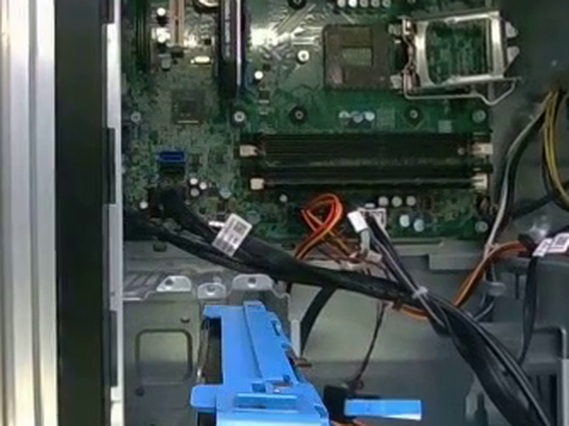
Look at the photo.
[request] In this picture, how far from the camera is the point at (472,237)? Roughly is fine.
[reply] 0.46 m
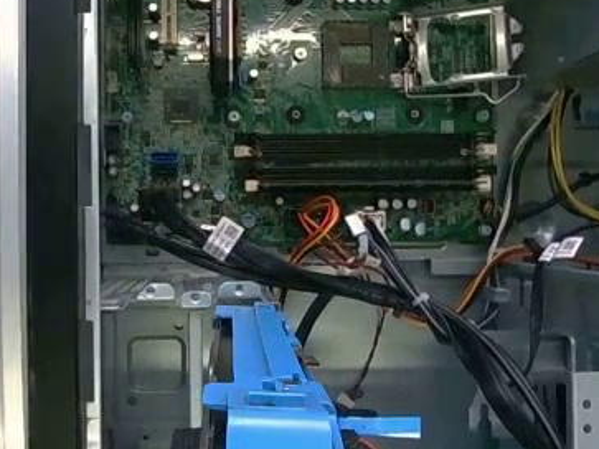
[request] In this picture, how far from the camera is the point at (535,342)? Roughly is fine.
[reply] 0.35 m
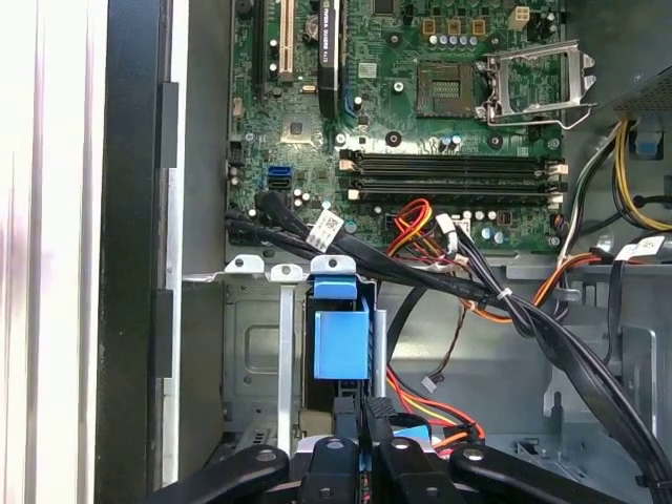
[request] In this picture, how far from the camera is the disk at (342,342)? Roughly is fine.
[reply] 0.16 m
